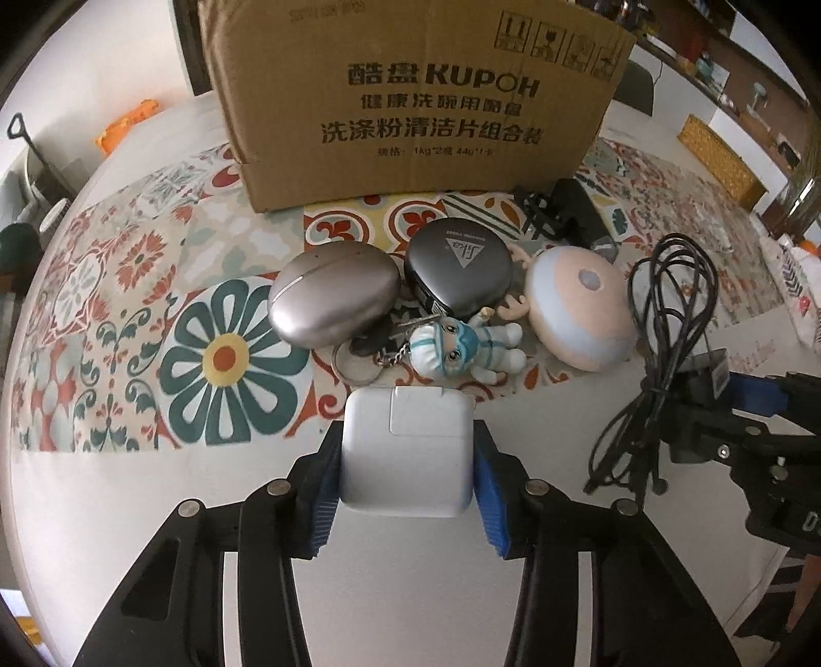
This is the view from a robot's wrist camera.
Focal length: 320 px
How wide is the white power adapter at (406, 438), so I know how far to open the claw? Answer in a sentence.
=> From the image, the width of the white power adapter at (406, 438) is estimated at 4.3 cm.
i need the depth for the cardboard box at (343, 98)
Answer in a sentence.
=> The cardboard box at (343, 98) lies at roughly 11.3 cm from the camera.
